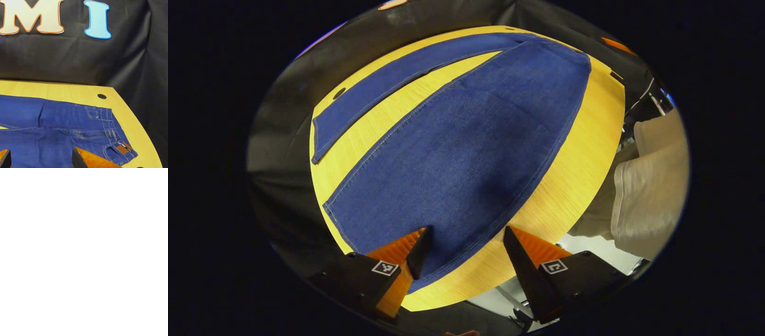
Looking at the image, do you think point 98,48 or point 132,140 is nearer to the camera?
point 132,140

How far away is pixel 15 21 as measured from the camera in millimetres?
498

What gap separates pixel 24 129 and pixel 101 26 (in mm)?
691

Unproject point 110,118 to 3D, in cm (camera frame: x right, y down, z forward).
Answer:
(12.0, 16.0, 50.5)

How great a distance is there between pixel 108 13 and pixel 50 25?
0.365 m

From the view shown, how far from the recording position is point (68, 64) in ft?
2.264

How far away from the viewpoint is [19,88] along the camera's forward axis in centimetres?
57.4

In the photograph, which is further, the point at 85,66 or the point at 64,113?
the point at 85,66

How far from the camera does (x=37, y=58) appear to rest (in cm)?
62.6

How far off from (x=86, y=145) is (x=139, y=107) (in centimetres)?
62.1

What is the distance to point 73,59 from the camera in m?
0.685

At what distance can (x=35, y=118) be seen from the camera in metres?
0.398

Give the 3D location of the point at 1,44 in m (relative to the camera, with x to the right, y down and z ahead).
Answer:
(-0.417, -0.261, 0.524)

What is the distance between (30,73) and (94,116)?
1.442ft

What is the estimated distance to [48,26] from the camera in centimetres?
56.7

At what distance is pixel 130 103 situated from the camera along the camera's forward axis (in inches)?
34.44

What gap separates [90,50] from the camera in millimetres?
689

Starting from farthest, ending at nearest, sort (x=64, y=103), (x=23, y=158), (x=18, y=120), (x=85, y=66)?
1. (x=85, y=66)
2. (x=64, y=103)
3. (x=18, y=120)
4. (x=23, y=158)

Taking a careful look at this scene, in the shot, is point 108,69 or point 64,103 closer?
point 64,103

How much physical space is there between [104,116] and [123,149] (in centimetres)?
18.6

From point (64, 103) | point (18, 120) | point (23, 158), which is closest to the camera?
point (23, 158)

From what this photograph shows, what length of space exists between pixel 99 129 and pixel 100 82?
42.9cm

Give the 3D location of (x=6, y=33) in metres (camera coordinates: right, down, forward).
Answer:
(-0.375, -0.323, 0.507)
